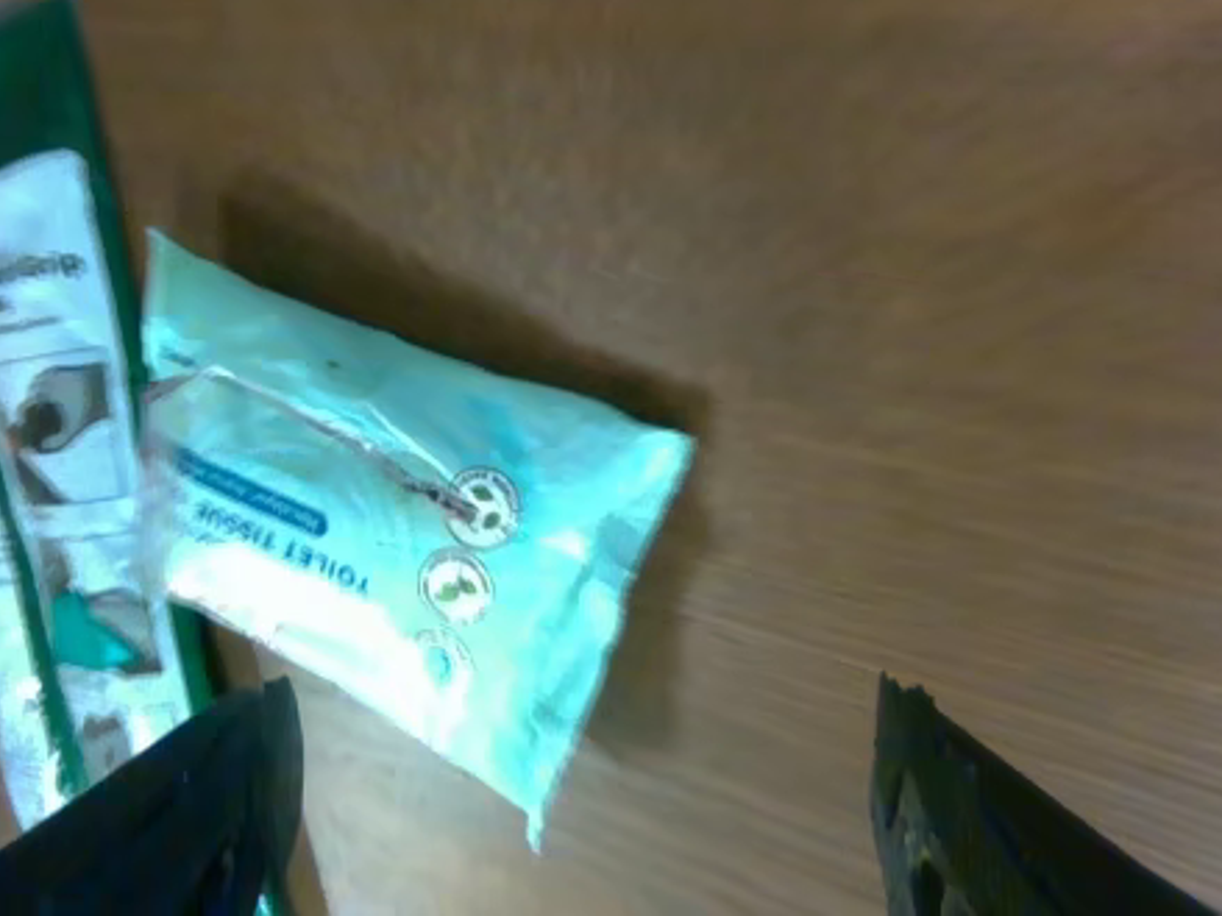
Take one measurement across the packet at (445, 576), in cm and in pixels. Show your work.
Real span ≈ 10.0 cm
Endpoints: (149, 461), (613, 642)
Span in pixels = √((613 - 149)² + (642 - 461)²) = 498 px
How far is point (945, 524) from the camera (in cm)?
13.7
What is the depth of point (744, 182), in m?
0.142
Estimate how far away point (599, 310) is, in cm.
16.0
